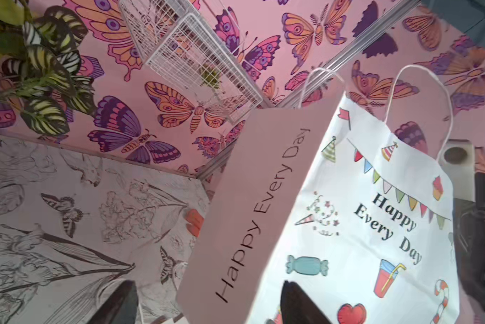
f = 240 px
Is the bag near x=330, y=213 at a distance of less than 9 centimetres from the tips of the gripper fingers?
no

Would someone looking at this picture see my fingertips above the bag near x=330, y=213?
no

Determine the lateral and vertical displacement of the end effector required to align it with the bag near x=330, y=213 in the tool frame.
right by 9.2 centimetres, then down by 3.1 centimetres

